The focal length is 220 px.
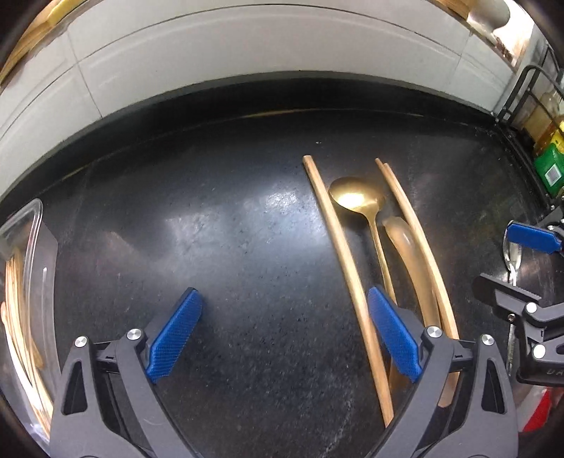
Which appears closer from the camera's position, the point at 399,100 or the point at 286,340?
the point at 286,340

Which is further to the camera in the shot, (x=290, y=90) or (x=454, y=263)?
(x=290, y=90)

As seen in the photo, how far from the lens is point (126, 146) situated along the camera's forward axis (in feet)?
0.562

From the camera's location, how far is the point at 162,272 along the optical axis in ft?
0.397

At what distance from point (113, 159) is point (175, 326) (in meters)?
0.192

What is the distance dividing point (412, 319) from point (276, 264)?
8.1 cm

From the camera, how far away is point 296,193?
152 mm

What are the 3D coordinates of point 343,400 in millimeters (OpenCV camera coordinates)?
(35, 98, 92)

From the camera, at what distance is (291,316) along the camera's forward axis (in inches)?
4.50

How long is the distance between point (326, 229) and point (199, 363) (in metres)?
0.115

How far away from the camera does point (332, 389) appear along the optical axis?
95 mm

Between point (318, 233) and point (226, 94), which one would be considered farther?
point (226, 94)

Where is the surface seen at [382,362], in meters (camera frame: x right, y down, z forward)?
(0.059, 0.079, 0.100)

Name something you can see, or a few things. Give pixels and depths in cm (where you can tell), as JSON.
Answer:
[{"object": "lone wooden chopstick", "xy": [345, 253], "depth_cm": 13.0}, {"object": "gold spoon", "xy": [356, 197], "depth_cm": 14.6}, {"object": "clear plastic container", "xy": [32, 247]}, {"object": "black speckled countertop", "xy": [229, 247], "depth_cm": 13.1}, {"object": "translucent spoon", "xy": [405, 247], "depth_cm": 12.9}]

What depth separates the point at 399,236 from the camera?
0.438ft

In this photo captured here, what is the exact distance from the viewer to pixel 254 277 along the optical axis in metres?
0.124

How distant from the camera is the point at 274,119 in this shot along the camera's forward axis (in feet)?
0.626

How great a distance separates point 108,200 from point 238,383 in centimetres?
17.5
